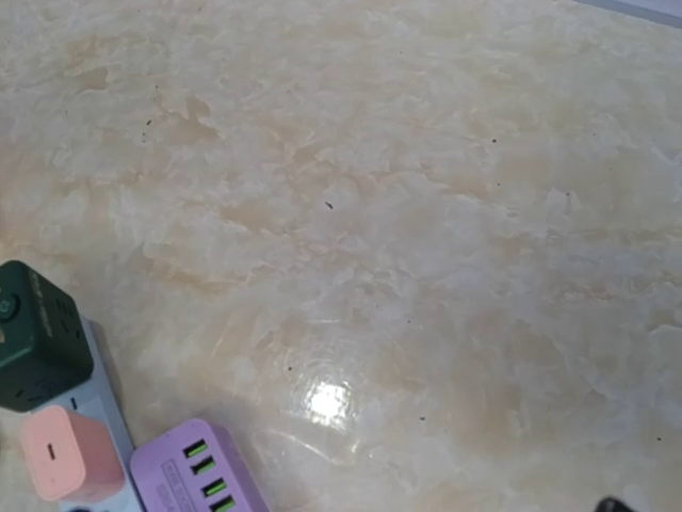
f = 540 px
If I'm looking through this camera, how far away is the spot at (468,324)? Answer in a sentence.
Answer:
The estimated depth of the spot at (468,324) from the camera is 0.301 m.
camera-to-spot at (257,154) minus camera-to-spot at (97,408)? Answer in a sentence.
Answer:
Along the optical axis, the spot at (257,154) is offset behind the spot at (97,408) by 0.093 m.
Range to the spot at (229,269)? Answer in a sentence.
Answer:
The z-distance from the camera to the spot at (229,269) is 0.332 m.
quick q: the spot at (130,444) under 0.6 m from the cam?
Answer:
yep
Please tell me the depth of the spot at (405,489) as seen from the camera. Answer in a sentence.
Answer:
The estimated depth of the spot at (405,489) from the camera is 0.267 m.
